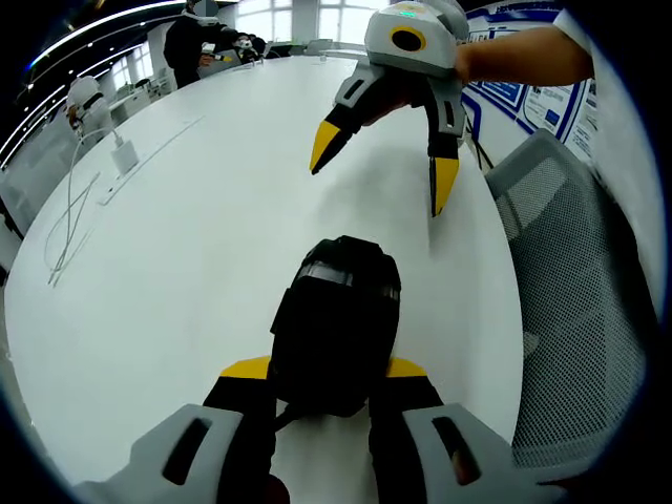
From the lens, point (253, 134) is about 306 mm away.
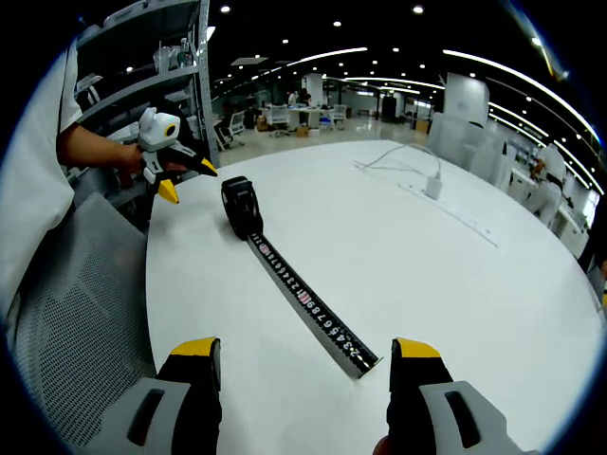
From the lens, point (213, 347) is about 83 mm away.
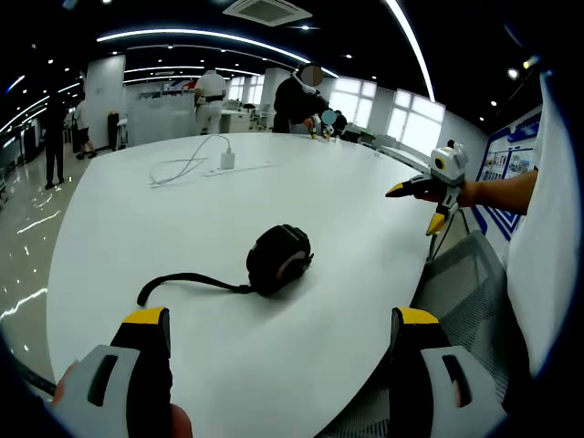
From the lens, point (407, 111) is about 3919 mm away.
